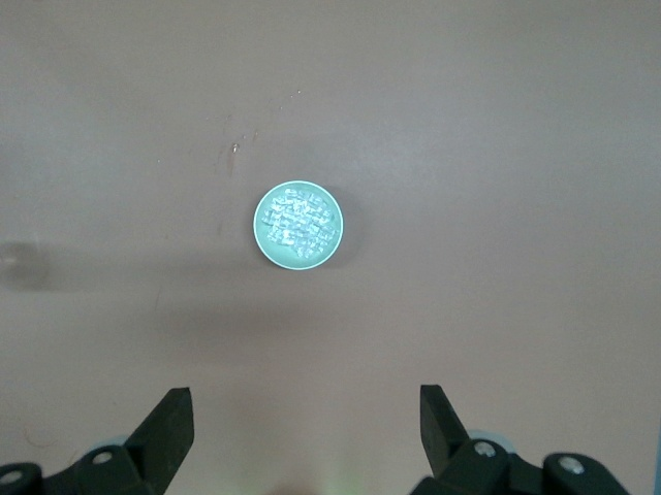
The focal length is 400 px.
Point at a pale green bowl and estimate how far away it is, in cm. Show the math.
Location: (281, 255)
Opposite edges: (253, 225), (343, 225)
Size in the image = 343 - 253 = 90 px
Actual size ~ 13.8 cm
Distance from the camera = focal length * actual size / size in the image = 400 * 13.8 / 90 = 61.3 cm
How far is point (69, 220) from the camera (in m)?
0.644
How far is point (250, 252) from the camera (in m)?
0.658
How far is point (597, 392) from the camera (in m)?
0.706
